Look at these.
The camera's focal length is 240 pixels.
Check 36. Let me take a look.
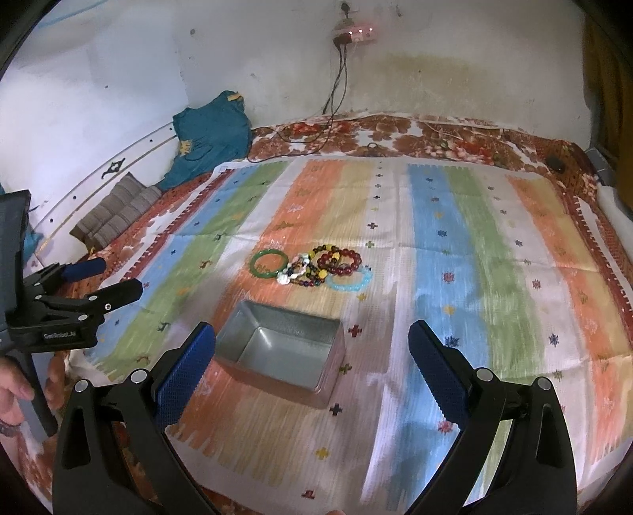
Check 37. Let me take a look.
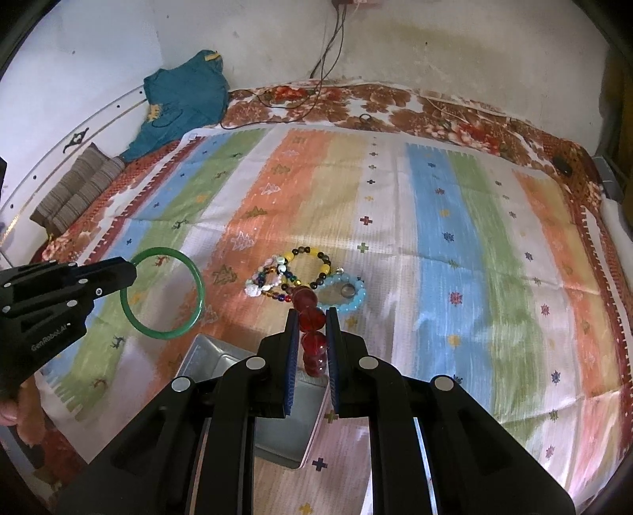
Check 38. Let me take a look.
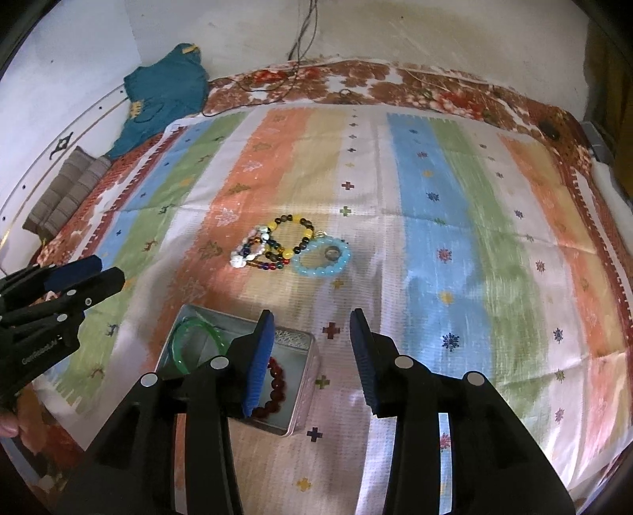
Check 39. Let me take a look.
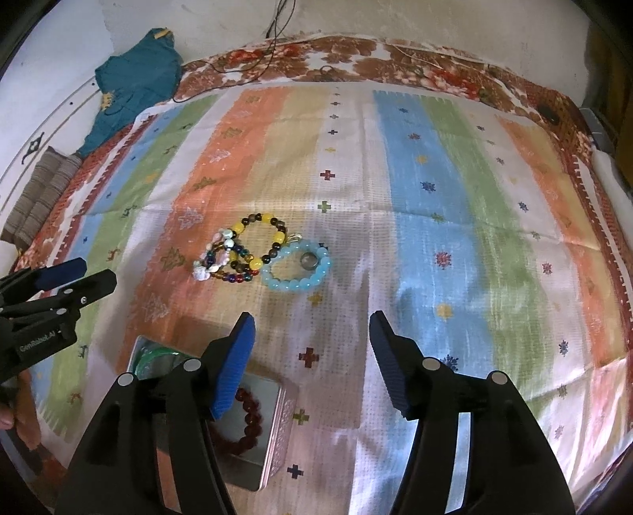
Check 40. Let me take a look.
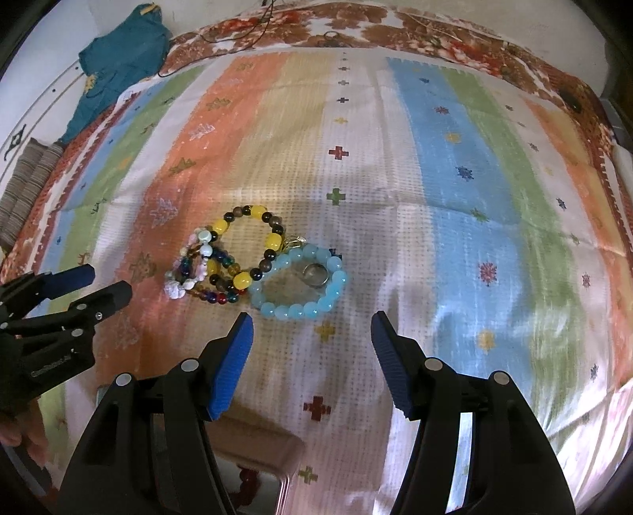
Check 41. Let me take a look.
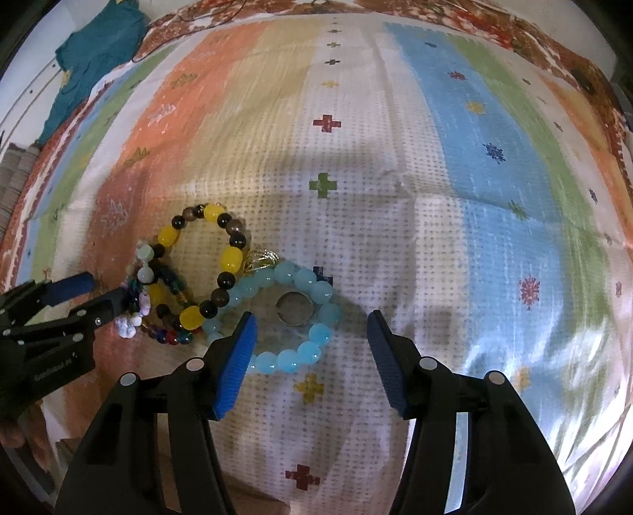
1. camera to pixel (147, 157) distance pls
about 18 centimetres
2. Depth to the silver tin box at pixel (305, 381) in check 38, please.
about 18 centimetres
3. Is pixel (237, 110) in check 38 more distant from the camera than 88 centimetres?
no
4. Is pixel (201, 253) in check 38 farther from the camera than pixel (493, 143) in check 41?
yes
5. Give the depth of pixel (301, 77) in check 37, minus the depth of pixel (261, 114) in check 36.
-27 centimetres
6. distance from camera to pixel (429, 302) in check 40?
about 17 centimetres
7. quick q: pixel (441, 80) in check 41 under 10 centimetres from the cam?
no
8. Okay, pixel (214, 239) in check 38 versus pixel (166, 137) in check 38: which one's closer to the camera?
pixel (214, 239) in check 38
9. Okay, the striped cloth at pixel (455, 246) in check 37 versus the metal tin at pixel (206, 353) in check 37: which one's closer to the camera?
the metal tin
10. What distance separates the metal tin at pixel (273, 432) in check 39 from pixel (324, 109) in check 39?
about 50 centimetres
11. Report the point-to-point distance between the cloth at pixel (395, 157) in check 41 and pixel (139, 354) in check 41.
about 22 centimetres
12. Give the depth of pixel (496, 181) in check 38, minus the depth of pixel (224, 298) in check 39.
13 centimetres
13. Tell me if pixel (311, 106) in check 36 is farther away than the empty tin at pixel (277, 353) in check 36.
yes
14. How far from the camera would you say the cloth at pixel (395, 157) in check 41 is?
about 15 centimetres
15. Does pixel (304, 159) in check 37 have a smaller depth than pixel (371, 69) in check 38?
yes
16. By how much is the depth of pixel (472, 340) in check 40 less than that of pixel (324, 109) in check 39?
26 centimetres
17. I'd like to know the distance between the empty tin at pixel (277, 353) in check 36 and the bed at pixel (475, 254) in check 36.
about 38 centimetres
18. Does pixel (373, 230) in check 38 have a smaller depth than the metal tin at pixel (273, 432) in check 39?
no
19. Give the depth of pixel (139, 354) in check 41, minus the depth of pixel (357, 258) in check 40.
-7 centimetres
